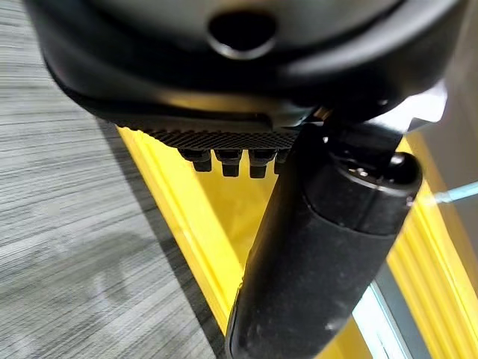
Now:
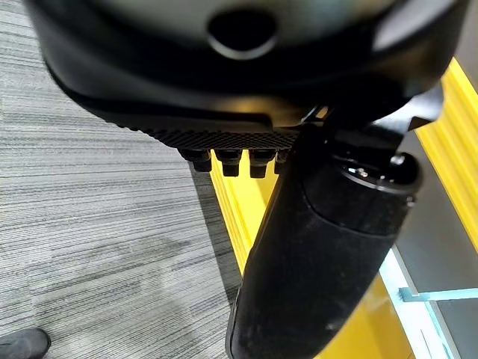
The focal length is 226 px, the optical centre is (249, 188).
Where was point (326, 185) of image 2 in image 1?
on the gripper
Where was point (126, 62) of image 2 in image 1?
on the gripper
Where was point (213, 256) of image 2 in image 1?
[142, 210]
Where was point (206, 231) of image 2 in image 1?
[130, 186]
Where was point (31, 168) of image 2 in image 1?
out of view
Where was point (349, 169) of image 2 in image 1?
on the gripper
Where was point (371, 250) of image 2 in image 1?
on the gripper
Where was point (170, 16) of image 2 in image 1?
on the gripper
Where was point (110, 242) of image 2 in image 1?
[10, 208]
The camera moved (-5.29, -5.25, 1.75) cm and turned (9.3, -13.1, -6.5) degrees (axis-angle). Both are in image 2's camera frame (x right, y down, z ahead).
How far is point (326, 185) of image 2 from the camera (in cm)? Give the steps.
In image 1: it moves with the camera, so can't triangulate
Estimated depth ≈ 6.5 cm
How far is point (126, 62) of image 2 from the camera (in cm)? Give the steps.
In image 1: it moves with the camera, so can't triangulate
Estimated depth ≈ 4.9 cm
